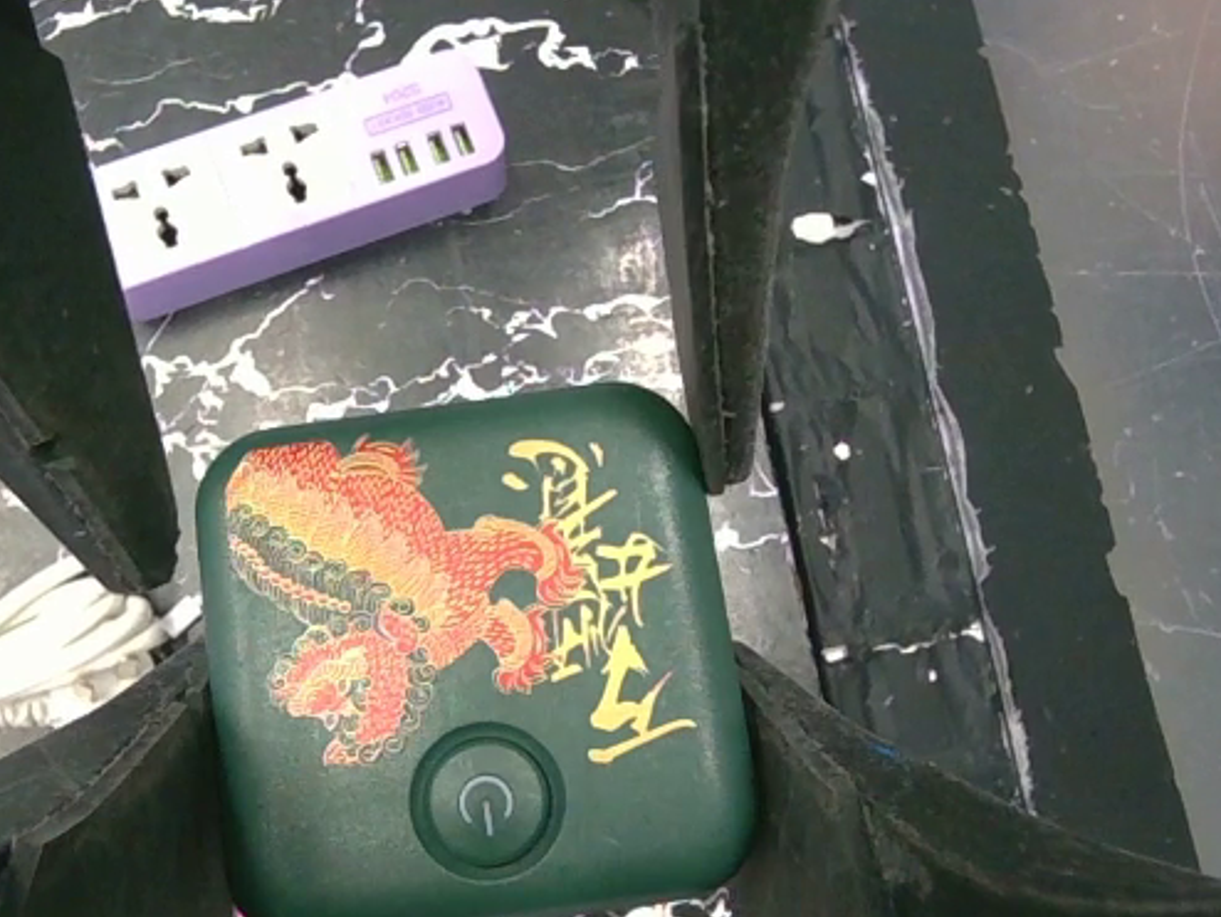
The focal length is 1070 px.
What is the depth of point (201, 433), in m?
0.405
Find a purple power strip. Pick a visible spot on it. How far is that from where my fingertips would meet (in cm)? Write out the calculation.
Where the fingertips would meet: at (487, 659), depth ≈ 14.9 cm
Purple power strip: at (359, 161), depth ≈ 38.9 cm
Ahead = object depth - fingertip depth = 38.9 - 14.9 = 24.0 cm
Right of the fingertips ≈ -5.0 cm
Down from the fingertips ≈ -15.2 cm
Distance = sqrt(ahead^2 + right^2 + down^2) = sqrt(24.0^2 + (-5.0)^2 + (-15.2)^2) = 28.8 cm
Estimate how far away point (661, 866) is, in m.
0.108
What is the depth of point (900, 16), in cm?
43.1
